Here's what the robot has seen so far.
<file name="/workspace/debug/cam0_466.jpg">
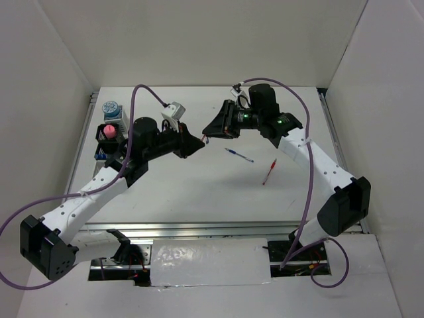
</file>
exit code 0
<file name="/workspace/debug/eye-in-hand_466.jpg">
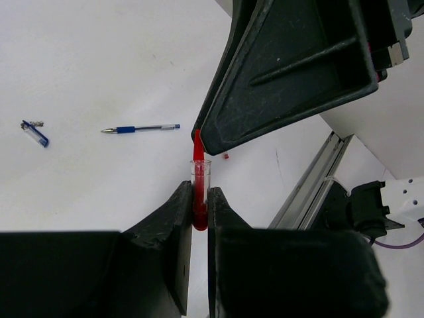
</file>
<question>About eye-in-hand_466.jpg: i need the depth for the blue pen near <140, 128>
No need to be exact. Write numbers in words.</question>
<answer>forty-five centimetres</answer>
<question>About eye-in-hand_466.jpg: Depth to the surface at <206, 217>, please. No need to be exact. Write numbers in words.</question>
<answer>nine centimetres</answer>
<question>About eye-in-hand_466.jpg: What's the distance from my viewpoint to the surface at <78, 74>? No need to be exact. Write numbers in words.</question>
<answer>forty-four centimetres</answer>
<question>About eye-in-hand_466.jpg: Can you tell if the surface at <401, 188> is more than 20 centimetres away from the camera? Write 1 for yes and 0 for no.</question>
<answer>1</answer>
